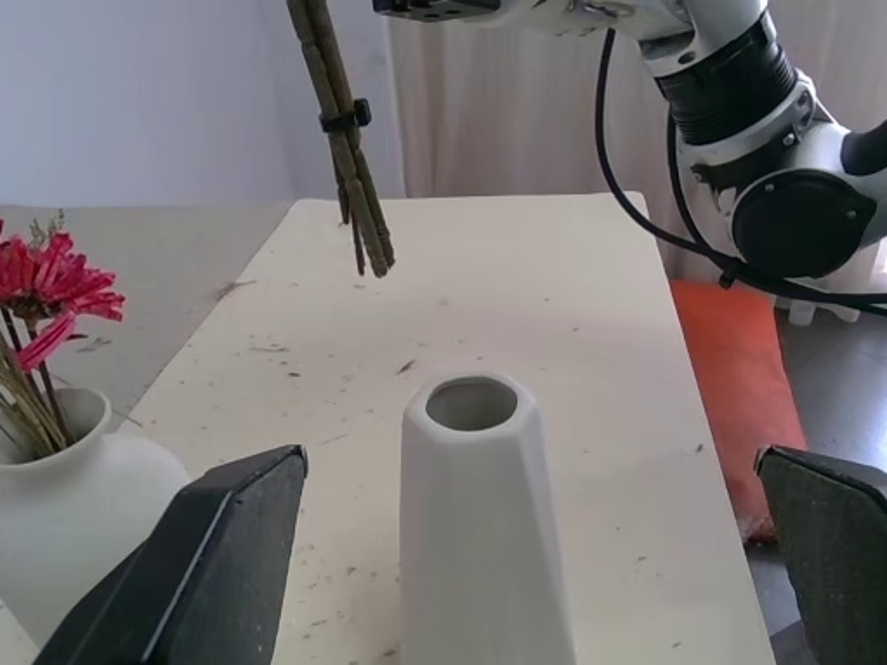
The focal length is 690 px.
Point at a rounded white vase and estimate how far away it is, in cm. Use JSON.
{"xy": [486, 643], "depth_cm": 24.5}
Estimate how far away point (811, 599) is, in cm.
9.0
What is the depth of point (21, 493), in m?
0.23
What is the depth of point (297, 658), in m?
0.31
